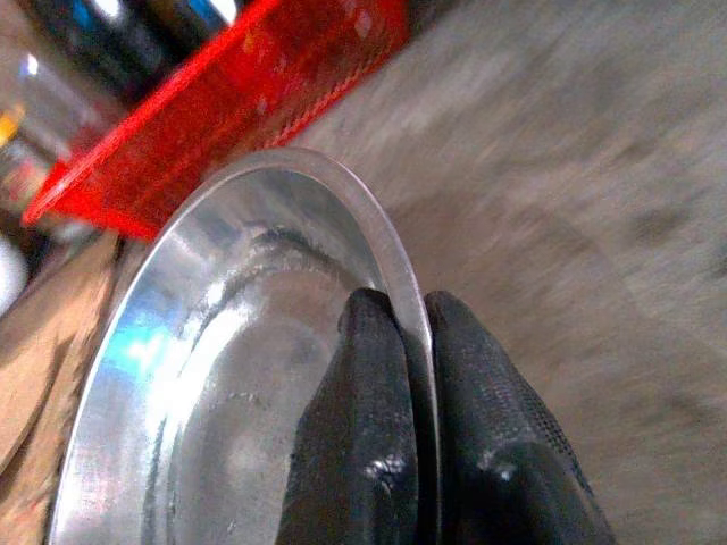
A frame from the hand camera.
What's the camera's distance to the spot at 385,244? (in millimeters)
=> 90 millimeters or so.
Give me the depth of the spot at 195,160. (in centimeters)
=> Estimated at 31.6 centimeters.
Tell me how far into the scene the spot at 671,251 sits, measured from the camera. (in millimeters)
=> Close to 133 millimeters.
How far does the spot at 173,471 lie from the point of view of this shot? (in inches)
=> Roughly 7.3 inches from the viewpoint.
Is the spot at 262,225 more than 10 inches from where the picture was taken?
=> nope
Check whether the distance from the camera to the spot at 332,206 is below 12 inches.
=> yep
